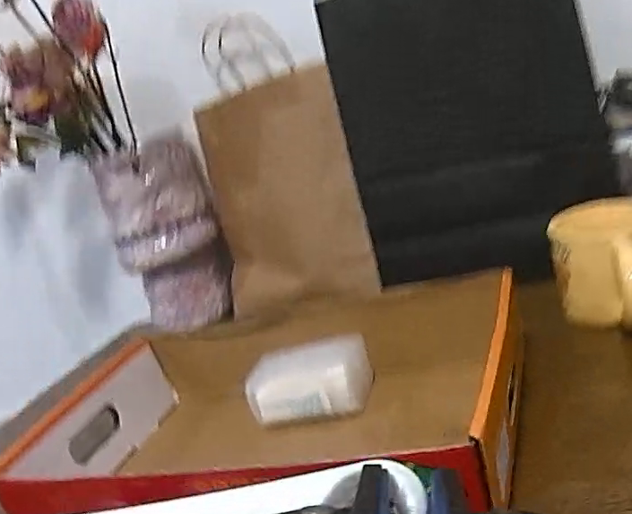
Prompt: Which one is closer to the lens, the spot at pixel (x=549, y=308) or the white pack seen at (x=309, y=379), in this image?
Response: white pack seen at (x=309, y=379)

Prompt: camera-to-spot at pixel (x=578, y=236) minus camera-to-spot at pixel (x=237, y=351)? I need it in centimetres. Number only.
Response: -8.1

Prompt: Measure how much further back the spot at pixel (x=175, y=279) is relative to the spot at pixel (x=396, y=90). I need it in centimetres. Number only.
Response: 17.9

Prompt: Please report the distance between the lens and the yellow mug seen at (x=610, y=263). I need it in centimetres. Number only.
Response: 46.3

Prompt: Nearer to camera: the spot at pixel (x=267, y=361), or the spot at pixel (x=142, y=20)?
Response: spot at pixel (x=267, y=361)

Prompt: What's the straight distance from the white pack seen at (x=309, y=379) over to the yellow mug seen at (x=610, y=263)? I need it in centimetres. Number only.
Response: 24.0

